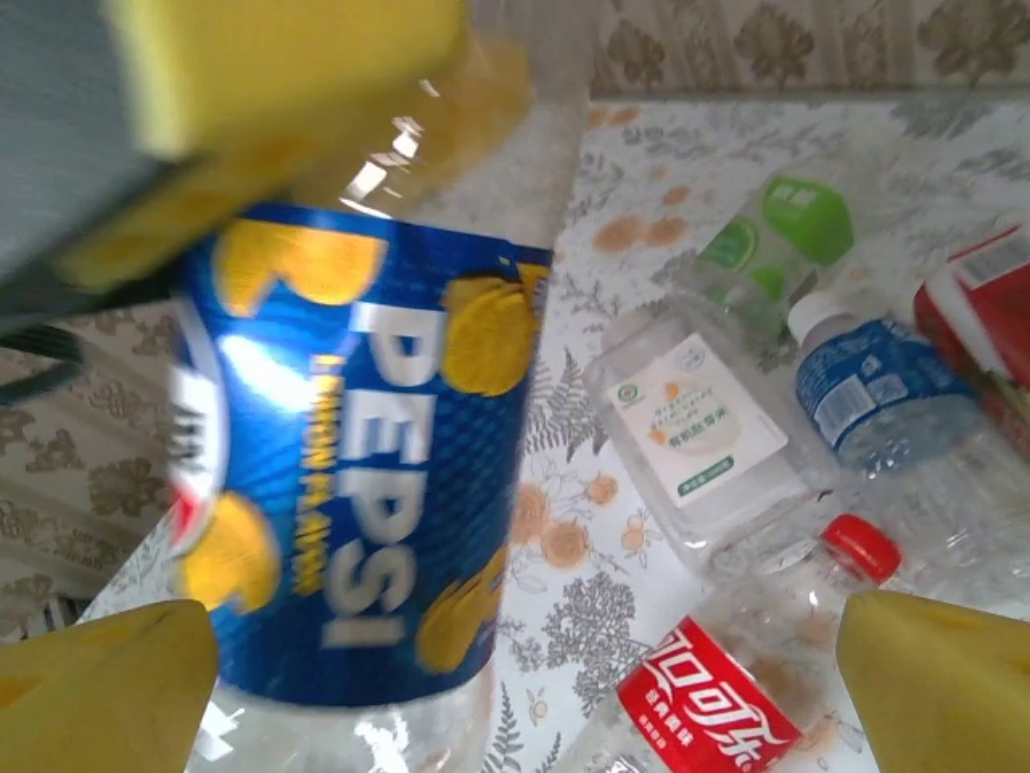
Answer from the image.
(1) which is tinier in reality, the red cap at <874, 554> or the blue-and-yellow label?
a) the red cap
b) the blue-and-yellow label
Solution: a) the red cap
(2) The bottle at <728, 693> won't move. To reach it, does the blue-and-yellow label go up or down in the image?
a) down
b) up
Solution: a) down
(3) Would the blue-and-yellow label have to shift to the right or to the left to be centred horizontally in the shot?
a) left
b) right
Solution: b) right
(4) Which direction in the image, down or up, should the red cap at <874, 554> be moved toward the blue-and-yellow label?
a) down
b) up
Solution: b) up
